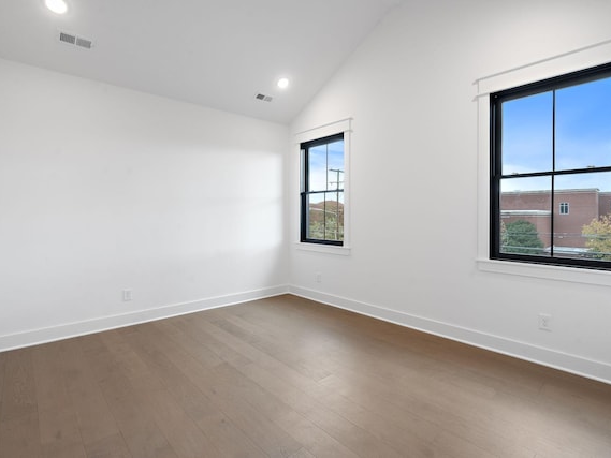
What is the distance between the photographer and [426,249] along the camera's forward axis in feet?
11.4

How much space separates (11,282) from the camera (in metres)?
3.13

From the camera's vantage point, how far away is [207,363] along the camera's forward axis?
2821mm

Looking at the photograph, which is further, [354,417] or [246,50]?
[246,50]

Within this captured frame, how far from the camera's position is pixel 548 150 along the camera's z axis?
2.79 m

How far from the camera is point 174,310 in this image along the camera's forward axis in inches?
162

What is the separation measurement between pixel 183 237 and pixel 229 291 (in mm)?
996

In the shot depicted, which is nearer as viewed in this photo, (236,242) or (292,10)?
(292,10)

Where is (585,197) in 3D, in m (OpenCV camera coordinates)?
(2.18, -0.24, 2.60)

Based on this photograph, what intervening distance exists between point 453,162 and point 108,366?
358cm

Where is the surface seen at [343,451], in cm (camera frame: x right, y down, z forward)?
(20, 118, 177)

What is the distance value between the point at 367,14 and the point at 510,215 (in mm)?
2702

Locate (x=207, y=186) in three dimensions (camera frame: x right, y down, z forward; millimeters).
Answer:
(-1295, -569, 4424)

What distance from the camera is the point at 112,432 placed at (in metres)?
1.93

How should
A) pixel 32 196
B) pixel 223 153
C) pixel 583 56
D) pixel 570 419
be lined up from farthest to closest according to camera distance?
pixel 223 153 → pixel 32 196 → pixel 583 56 → pixel 570 419

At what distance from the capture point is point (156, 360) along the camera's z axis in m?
2.86

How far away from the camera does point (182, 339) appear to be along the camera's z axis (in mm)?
3342

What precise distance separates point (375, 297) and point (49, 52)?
4.17 m

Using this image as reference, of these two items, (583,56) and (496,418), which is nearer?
(496,418)

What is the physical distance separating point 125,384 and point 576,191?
377 centimetres

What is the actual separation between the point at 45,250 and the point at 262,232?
2585mm

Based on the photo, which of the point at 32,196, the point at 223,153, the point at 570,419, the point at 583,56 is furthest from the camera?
the point at 223,153

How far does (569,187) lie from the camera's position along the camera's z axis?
268 centimetres
